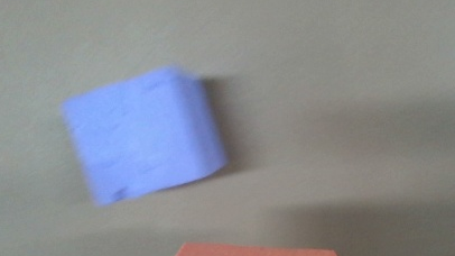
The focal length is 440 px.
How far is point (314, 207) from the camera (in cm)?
28.7
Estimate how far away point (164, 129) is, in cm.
22.8
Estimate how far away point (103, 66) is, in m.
0.28
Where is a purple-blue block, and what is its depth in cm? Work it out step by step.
Pixel: (145, 131)
Edges: (126, 81), (162, 188)
Size in the image = √((162 - 126)² + (188 - 81)²) = 113 px
Physical size ≈ 5.8 cm
Depth = focal length · physical size / size in the image = 440 · 5.8 / 113 = 22.6 cm
